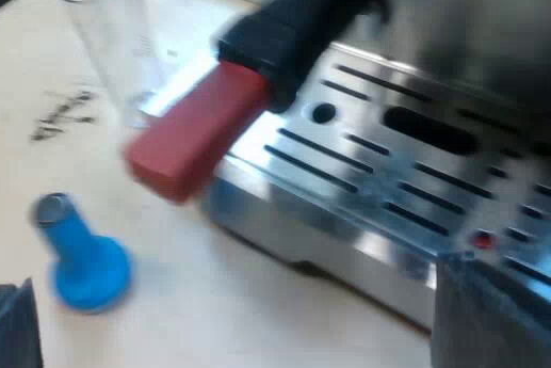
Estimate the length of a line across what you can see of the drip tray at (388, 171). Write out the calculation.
True size ≈ 12.8 cm
Edges: (353, 286), (447, 87)
Size in the image = sqrt((447 - 353)^2 + (286 - 87)^2) = 220 px
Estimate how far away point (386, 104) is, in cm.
37.7
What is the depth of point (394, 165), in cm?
34.5
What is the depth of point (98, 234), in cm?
42.2
